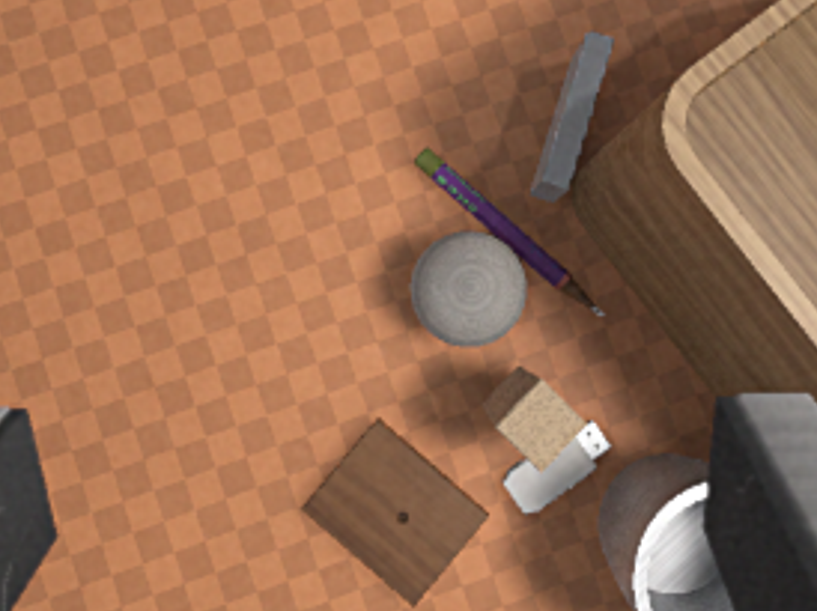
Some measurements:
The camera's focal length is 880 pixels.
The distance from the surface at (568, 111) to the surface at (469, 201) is 67 mm.
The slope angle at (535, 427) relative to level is 0°.
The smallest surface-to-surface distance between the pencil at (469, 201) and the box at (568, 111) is 16 mm.
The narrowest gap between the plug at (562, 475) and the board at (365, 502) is 14 mm.
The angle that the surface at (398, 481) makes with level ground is 0°.
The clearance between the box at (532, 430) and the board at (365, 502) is 35 mm.
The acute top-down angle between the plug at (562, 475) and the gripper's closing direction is 34°.
